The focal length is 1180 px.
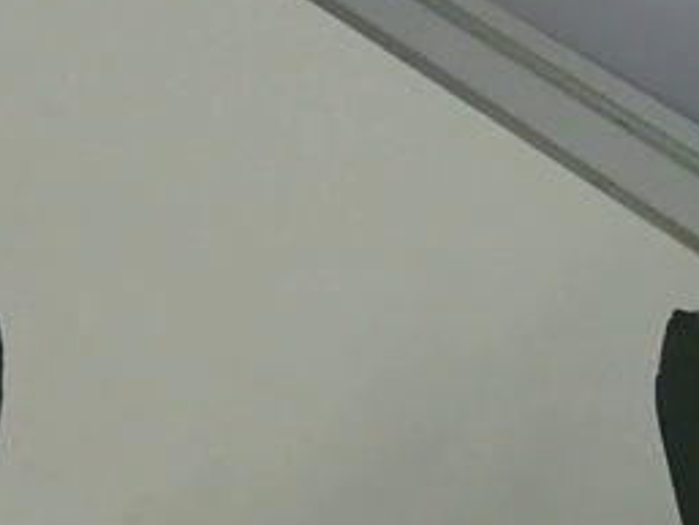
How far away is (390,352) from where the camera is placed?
376 mm

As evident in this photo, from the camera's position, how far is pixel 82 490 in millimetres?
363

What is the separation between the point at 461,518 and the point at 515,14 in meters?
0.245

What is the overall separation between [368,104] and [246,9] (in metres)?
0.077

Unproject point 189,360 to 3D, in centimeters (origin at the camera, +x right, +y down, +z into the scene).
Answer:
(-5.2, 3.1, 38.4)

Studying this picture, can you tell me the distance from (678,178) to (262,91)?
0.515ft

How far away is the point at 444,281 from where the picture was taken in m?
0.388

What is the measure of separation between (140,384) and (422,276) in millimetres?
98

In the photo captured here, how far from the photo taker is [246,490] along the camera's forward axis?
35.6 cm

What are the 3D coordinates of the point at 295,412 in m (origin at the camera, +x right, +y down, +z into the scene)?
(-0.017, 0.046, 0.369)

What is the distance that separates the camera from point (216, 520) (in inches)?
13.85

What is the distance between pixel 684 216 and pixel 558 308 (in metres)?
0.060

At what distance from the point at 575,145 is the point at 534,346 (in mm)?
91

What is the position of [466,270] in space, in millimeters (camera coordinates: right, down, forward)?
(38, 2, 389)

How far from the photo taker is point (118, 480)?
0.363 meters

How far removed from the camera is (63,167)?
17.34 inches

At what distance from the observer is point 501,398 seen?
361mm

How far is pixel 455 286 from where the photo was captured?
386 mm
